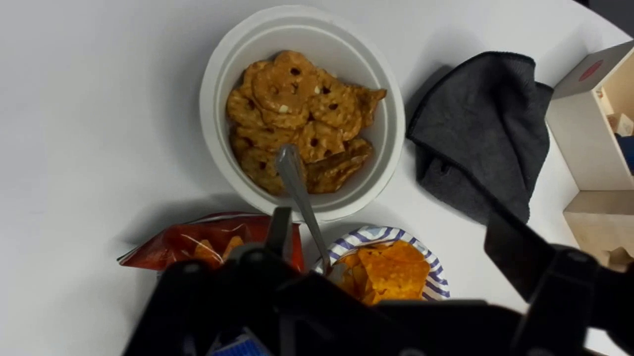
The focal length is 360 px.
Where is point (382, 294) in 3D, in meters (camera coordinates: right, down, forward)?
(0.051, 0.094, 0.297)

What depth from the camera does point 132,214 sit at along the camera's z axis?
0.259 meters

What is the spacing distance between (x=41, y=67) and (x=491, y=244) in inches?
11.41

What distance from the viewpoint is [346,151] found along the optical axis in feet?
0.956

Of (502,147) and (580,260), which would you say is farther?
(502,147)

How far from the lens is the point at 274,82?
0.894 ft

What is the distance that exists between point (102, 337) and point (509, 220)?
26.4 centimetres

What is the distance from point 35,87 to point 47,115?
0.063ft

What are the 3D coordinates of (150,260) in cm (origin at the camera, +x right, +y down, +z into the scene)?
(-10.8, 5.2, 23.3)

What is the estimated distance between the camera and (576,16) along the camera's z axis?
0.482m

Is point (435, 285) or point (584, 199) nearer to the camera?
point (435, 285)

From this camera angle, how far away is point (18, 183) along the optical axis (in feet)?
0.765

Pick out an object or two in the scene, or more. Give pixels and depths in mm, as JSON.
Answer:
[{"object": "pale bowl", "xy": [210, 111], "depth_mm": 229}, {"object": "cake slicer", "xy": [303, 200], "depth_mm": 234}, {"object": "brown crisps", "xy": [292, 94], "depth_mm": 276}]

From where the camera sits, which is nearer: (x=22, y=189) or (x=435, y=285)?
(x=22, y=189)

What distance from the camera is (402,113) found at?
285 mm

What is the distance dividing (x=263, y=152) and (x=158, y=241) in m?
0.093

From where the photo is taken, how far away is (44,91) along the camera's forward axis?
9.48 inches

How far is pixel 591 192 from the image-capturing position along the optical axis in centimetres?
45.5
